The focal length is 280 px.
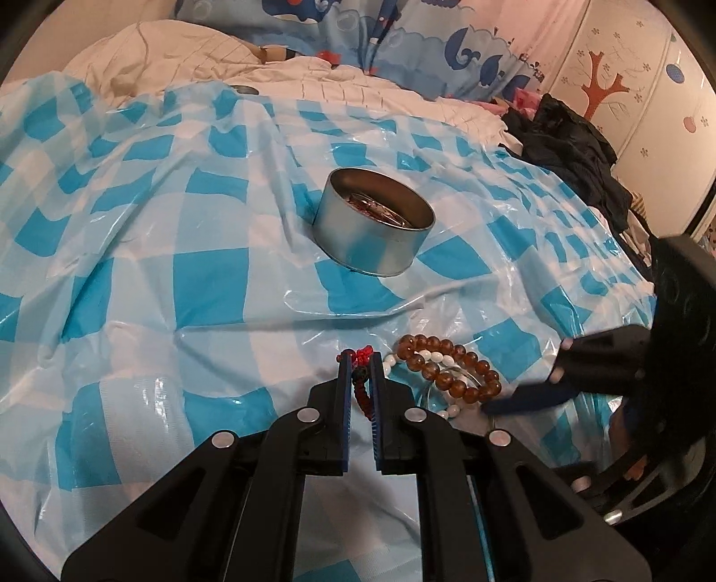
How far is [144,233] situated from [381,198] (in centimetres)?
21.8

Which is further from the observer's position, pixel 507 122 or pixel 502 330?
pixel 507 122

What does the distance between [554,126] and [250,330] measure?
1.23 metres

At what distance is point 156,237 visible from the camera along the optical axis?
16.1cm

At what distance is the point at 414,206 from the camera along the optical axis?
254 millimetres

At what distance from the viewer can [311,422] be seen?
75 millimetres

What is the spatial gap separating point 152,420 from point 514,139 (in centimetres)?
118.7

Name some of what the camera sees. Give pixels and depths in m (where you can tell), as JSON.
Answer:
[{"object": "checkered plastic sheet", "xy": [179, 287], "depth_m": 0.161}, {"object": "brown bead bracelet", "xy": [452, 367]}, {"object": "round metal tin", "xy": [374, 228], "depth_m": 0.192}, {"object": "red cord bracelet", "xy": [361, 358]}]

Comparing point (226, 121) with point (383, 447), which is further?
point (226, 121)

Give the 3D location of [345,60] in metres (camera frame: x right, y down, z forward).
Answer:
(-0.036, -0.834, 0.738)

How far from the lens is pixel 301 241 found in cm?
21.1

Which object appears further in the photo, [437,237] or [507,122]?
[507,122]

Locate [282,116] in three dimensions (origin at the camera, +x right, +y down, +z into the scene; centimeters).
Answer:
(-13.5, -32.1, 41.9)

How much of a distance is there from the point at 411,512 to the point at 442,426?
7.7 centimetres

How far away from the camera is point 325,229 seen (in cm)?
21.5

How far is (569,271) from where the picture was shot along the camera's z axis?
1.117 ft

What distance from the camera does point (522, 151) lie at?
770mm

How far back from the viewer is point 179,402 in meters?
0.11
